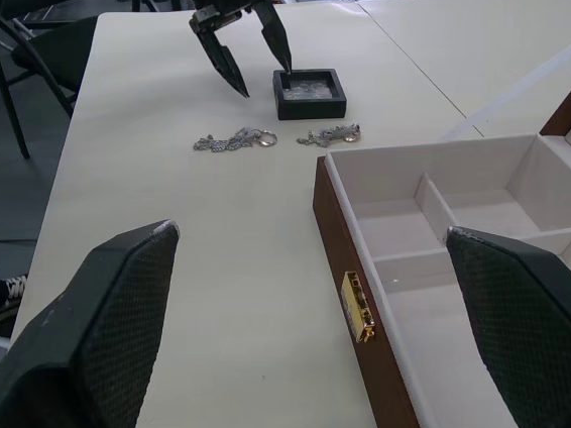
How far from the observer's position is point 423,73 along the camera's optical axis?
476mm

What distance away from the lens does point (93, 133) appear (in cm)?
37.5

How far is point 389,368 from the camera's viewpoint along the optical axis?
183mm

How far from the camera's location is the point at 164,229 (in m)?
0.094

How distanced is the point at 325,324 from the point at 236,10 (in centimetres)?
29.6

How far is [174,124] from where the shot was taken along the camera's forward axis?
38.7cm

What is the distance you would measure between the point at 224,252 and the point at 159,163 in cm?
11.9

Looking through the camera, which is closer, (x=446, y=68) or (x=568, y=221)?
(x=568, y=221)

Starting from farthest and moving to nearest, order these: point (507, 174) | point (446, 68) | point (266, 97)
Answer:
point (446, 68) → point (266, 97) → point (507, 174)

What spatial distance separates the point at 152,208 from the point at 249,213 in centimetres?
7.7

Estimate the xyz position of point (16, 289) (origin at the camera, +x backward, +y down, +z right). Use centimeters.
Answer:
(-103.5, 20.0, -71.5)

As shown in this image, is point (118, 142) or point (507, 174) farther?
point (118, 142)

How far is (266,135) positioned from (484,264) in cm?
30.9

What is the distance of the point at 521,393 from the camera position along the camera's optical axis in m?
0.075

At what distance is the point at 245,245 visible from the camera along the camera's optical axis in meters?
0.285

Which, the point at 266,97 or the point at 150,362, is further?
the point at 266,97

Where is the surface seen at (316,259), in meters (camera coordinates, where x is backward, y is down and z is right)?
(-0.279, 0.032, 0.021)

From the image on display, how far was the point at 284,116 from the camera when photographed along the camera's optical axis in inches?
15.54

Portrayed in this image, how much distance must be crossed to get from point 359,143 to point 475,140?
0.371ft

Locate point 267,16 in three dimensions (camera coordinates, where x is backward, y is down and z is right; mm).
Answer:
(-368, -187, -17)

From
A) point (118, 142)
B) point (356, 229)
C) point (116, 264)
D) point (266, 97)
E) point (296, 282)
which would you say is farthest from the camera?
point (266, 97)

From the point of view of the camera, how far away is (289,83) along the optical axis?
433mm

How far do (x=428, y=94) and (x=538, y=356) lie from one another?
42.2 centimetres
